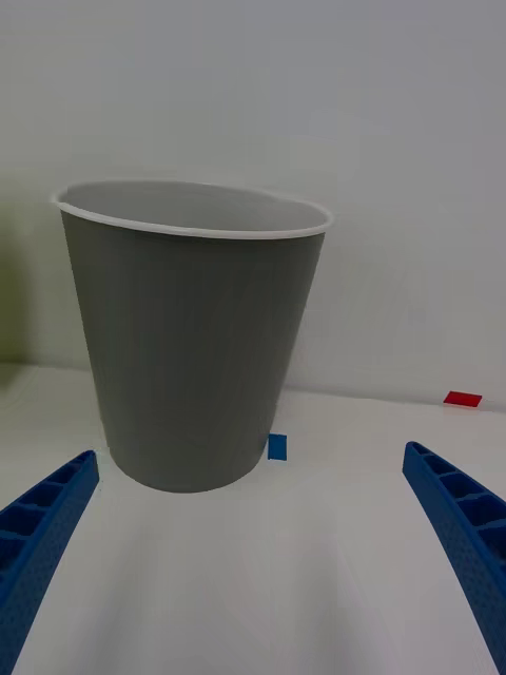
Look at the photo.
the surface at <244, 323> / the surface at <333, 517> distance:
19 centimetres.
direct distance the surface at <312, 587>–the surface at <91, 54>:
47 centimetres.
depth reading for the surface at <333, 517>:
35 centimetres.
